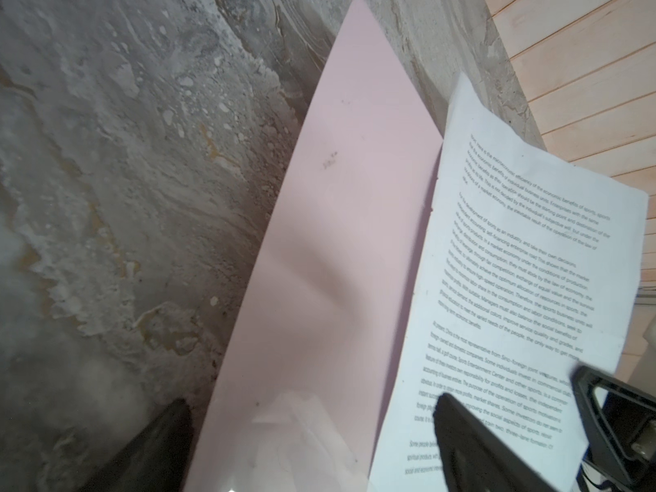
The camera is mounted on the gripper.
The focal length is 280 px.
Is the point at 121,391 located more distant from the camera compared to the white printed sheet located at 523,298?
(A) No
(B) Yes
A
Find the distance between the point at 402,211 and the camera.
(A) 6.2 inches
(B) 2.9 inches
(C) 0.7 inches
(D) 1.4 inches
A
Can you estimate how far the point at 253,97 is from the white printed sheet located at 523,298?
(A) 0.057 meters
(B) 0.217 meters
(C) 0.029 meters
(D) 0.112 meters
B
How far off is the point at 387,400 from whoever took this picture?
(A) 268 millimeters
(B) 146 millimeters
B
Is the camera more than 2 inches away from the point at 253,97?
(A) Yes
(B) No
A
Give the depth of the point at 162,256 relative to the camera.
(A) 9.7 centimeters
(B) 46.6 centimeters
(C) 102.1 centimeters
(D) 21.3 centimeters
A
